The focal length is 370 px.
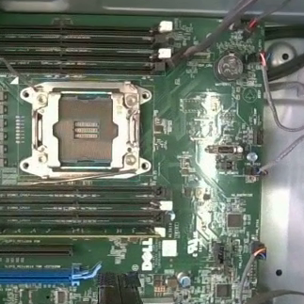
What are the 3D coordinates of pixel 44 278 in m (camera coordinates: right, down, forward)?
(-0.084, 0.099, 0.279)

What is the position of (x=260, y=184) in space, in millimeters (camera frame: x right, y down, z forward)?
(88, 27, 319)

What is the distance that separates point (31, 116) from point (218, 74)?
153 mm

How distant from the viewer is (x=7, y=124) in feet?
0.92

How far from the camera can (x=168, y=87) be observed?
0.998 ft

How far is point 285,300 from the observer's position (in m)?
0.34

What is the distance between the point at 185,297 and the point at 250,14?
23.3cm

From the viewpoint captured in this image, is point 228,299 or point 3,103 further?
point 228,299

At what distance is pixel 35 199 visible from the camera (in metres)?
0.28

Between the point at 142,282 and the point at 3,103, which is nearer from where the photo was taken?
the point at 3,103

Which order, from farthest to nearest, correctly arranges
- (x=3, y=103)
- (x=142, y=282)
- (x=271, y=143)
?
(x=271, y=143), (x=142, y=282), (x=3, y=103)

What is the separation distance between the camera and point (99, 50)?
29.3 cm

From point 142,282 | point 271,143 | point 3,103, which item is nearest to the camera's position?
point 3,103

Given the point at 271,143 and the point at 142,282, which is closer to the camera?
the point at 142,282

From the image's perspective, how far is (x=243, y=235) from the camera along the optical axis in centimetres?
31.6

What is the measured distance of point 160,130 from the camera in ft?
0.99

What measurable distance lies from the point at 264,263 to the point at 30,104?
0.24 meters

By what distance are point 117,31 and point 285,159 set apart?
178 mm

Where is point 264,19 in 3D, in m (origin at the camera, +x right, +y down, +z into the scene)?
(0.089, -0.107, 0.318)

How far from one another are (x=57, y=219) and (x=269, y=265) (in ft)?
0.62

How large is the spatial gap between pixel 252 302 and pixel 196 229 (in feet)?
0.24

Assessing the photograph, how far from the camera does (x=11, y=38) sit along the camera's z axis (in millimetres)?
278

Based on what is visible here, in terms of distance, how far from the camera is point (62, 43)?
0.28 m
